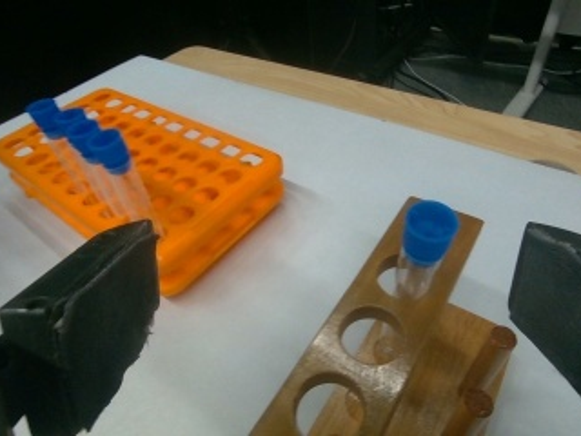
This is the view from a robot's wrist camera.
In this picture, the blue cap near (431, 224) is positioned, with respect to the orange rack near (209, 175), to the right.
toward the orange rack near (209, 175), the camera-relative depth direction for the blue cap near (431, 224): farther
